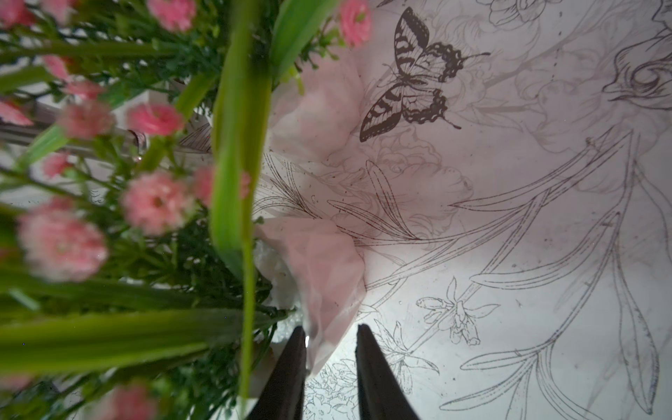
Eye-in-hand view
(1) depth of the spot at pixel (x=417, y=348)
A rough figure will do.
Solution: 16 centimetres.
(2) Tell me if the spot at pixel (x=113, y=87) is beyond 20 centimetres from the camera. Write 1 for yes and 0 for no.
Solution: 0
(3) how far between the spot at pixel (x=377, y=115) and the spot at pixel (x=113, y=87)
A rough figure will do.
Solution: 15 centimetres.
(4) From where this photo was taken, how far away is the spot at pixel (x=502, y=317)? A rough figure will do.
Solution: 14 centimetres.
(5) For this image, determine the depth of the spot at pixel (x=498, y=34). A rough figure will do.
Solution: 15 centimetres.
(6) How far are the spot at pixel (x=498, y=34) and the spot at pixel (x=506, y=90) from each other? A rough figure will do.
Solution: 3 centimetres.
